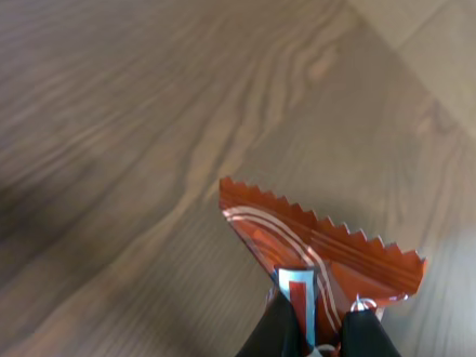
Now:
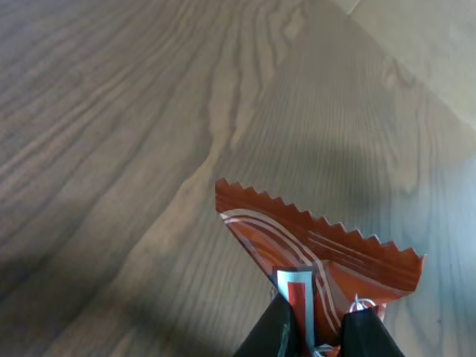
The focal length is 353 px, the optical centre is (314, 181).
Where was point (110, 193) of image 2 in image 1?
[56, 245]
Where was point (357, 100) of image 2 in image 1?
[374, 147]
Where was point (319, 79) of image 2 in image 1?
[334, 124]
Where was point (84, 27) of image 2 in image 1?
[85, 70]
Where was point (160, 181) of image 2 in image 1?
[113, 234]
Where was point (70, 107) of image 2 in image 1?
[43, 154]
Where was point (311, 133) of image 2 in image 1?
[303, 185]
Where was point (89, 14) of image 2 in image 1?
[94, 57]
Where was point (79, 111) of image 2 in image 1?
[51, 159]
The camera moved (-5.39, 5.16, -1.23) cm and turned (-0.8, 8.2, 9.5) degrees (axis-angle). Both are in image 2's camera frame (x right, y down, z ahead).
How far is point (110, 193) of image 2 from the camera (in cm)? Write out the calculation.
In image 1: (56, 245)
Lens distortion: small
Without the rotation = (56, 245) rotated by (0.8, -8.2, -9.5) degrees = (-13, 299)
Disparity in x = -13 - 110 = -123 px
Pixels from centre = -13 - 314 = -327 px
Depth = (focal length * move right - pixels from centre * move ahead) / disparity = (353 * (-5.39) - (-327) * (-1.23)) / (-123) = (-1902.67 - 402.21) / (-123) = -2304.88 / (-123) = 18.7 cm
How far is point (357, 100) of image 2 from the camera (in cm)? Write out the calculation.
In image 1: (374, 147)
Lens distortion: small
Without the rotation = (374, 147) rotated by (0.8, -8.2, -9.5) degrees = (316, 137)
Disparity in x = 316 - 357 = -41 px
Pixels from centre = 316 - 314 = 2 px
Depth = (focal length * move right - pixels from centre * move ahead) / disparity = (353 * (-5.39) - 2 * (-1.23)) / (-41) = (-1902.67 - (-2.46)) / (-41) = -1900.21 / (-41) = 46.3 cm
